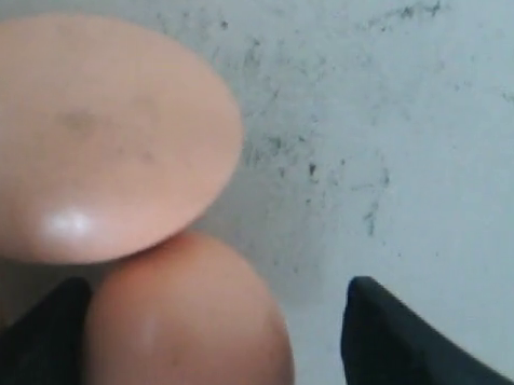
you're the gripper. is the brown egg near (191, 352) less than 0.6 inches from your fingertips? -> no
